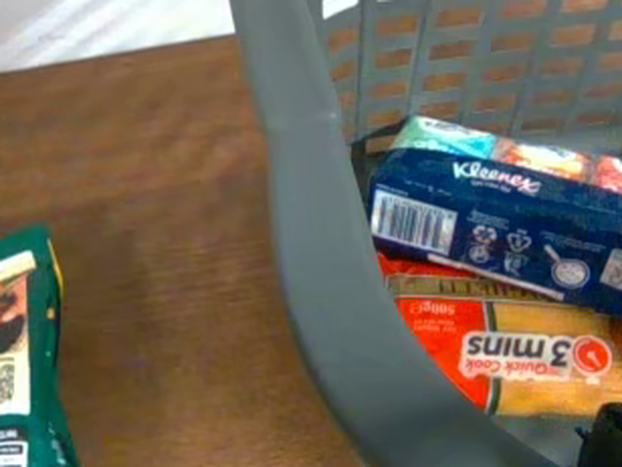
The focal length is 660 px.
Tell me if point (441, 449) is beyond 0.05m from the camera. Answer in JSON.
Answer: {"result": true}
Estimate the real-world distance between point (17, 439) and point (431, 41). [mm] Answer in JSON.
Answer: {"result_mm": 290}
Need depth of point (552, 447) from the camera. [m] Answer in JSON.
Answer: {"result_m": 0.343}
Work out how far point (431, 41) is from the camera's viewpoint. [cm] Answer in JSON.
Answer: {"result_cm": 36.4}
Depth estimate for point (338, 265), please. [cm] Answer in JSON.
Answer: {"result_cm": 11.9}
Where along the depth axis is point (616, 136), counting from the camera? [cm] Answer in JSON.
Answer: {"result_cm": 44.4}
